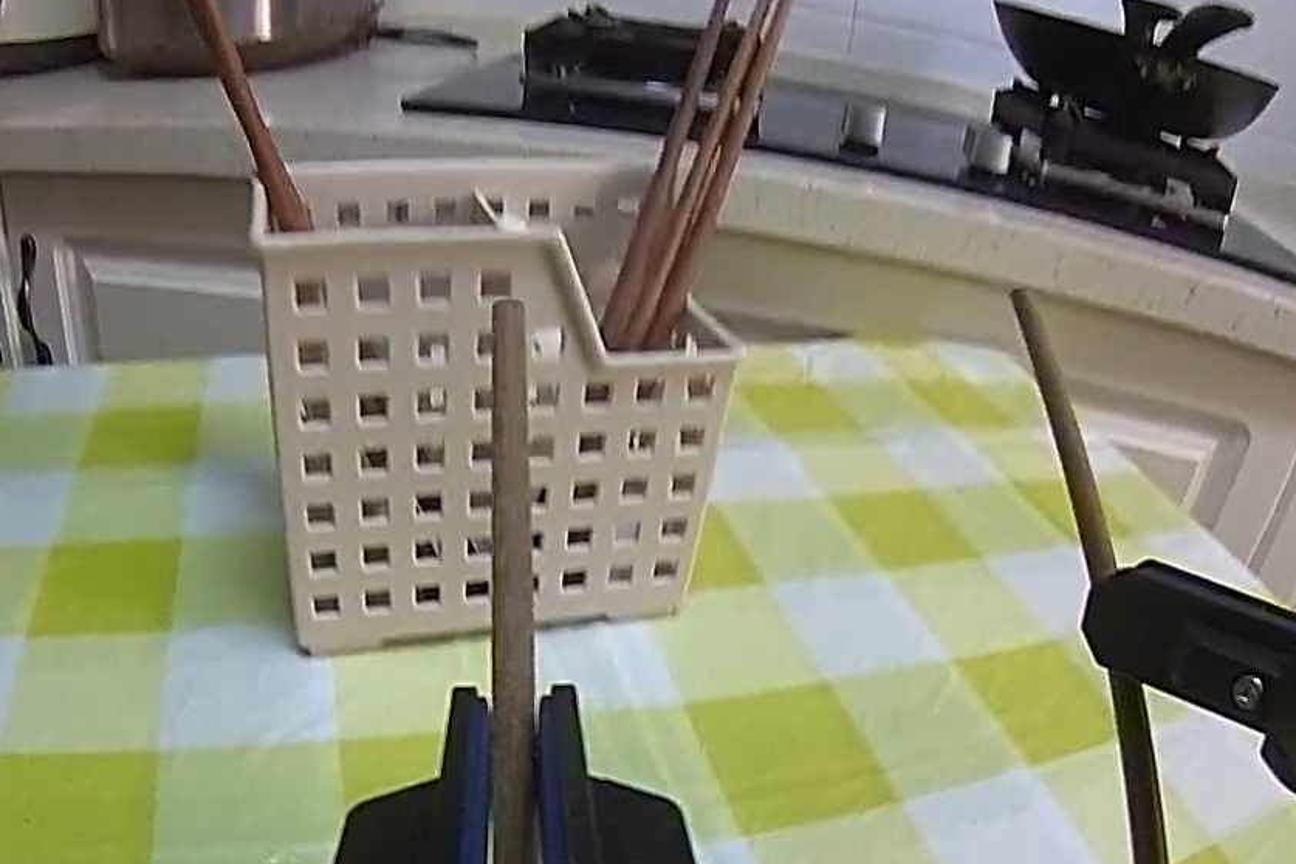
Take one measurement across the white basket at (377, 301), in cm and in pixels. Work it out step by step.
Real size: about 14.1 cm
Opposite edges: (273, 415), (736, 369)
Size in pixels = sqrt((736 - 273)^2 + (415 - 369)^2) = 465 px
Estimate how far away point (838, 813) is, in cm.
27.2
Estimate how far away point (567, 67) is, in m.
0.78
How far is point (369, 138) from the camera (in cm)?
61.6
